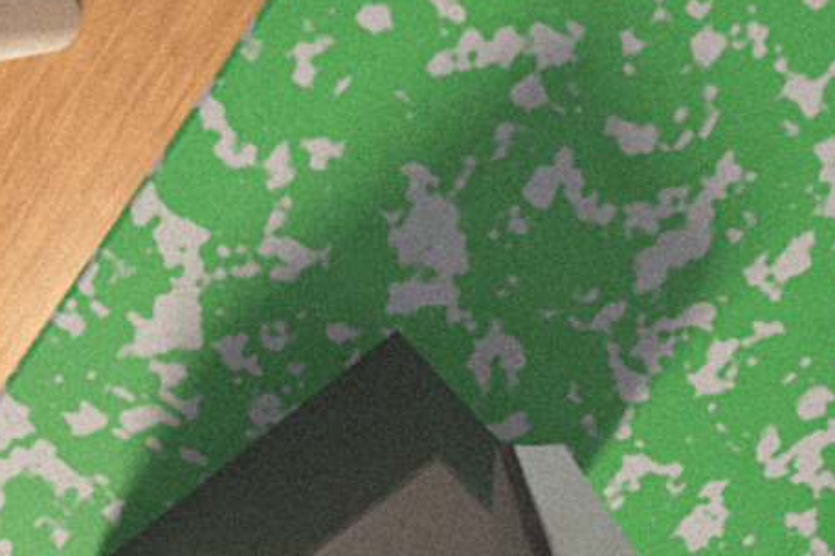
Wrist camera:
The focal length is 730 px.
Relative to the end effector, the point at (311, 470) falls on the right.
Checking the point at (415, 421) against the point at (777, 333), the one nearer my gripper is the point at (415, 421).
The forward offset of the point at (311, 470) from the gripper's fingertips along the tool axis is 2.6 inches.
